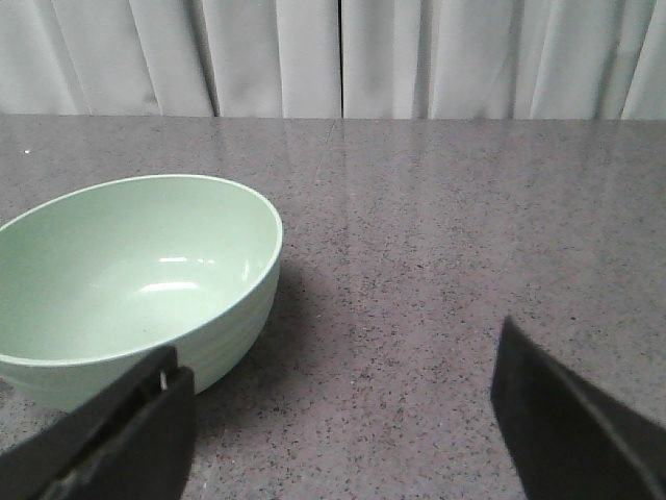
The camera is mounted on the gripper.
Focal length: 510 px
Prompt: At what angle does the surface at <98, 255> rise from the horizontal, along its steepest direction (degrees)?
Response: ~65 degrees

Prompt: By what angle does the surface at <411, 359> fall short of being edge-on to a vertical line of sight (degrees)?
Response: ~90 degrees

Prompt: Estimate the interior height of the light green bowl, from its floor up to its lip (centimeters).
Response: ~9 cm

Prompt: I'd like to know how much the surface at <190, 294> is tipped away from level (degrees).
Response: ~18 degrees

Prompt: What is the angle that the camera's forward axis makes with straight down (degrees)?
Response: ~55 degrees

